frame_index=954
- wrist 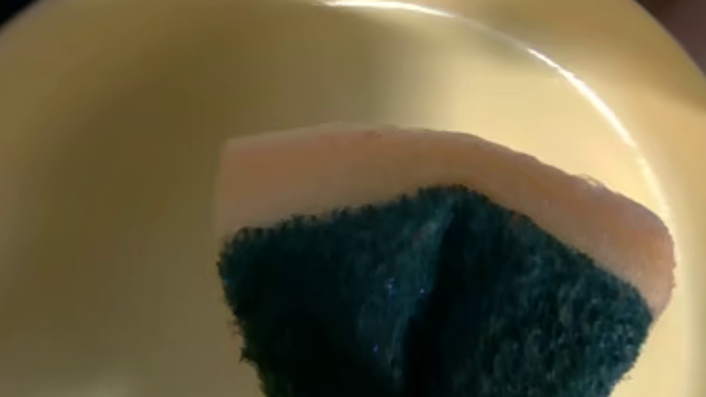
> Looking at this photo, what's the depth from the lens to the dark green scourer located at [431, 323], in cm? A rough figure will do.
around 7 centimetres
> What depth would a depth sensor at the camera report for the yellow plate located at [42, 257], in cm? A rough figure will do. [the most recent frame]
around 12 centimetres
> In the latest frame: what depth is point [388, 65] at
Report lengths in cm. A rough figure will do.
around 14 centimetres
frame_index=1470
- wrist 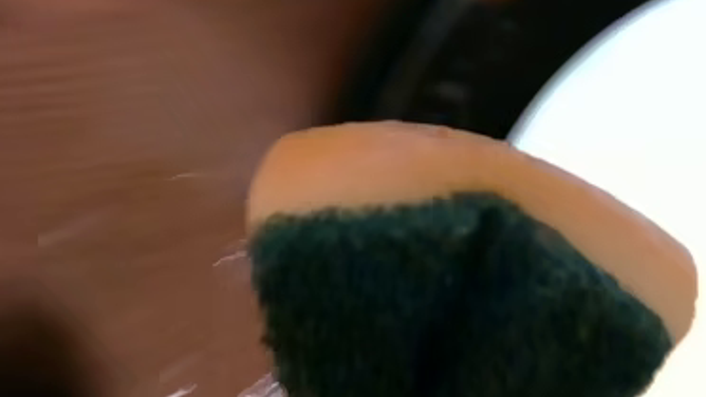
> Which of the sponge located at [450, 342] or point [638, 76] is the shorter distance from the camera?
the sponge located at [450, 342]
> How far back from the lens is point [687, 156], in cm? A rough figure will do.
around 20 centimetres
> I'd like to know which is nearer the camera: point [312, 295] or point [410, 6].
point [312, 295]
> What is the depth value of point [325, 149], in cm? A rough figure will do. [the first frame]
around 8 centimetres
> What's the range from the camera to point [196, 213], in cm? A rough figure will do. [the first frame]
around 13 centimetres
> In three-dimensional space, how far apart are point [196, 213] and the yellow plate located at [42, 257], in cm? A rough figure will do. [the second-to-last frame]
around 3 centimetres
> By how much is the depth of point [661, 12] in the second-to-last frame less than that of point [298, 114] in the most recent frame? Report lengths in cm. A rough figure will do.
3 centimetres
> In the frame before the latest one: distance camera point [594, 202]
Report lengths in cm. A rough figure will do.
around 8 centimetres
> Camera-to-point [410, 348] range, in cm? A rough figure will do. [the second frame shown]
around 7 centimetres
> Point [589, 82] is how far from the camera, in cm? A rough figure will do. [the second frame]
around 20 centimetres
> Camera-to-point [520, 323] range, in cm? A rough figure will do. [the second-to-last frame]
around 7 centimetres
